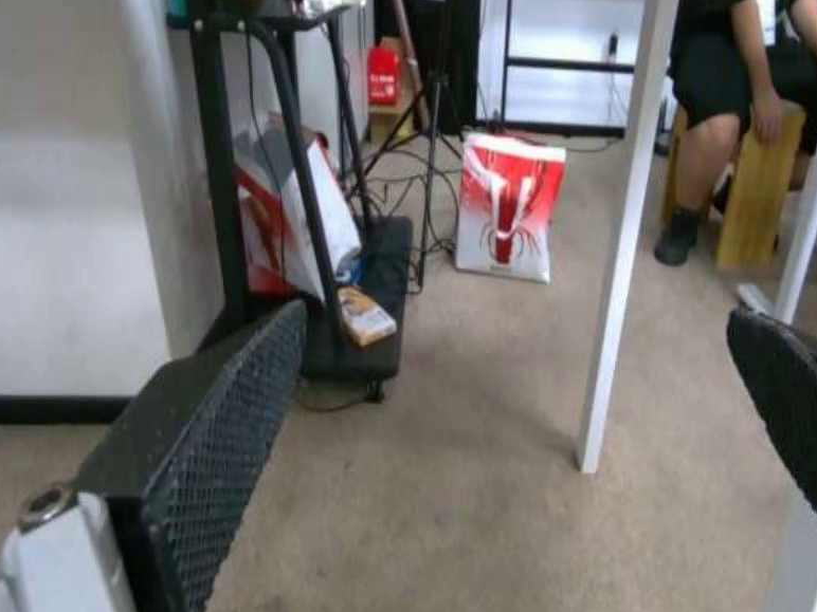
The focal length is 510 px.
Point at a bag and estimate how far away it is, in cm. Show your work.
Location: (512, 175)
Endpoints: (460, 200), (551, 212)
Size in pixels = √((551 − 460)² + (212 − 200)²) = 92 px
True size ≈ 26.6 cm
Depth = focal length × true size ÷ size in pixels = 510 × 26.6 ÷ 92 = 147.5 cm
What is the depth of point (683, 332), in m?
1.368
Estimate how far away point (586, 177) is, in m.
2.323
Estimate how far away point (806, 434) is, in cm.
9.5
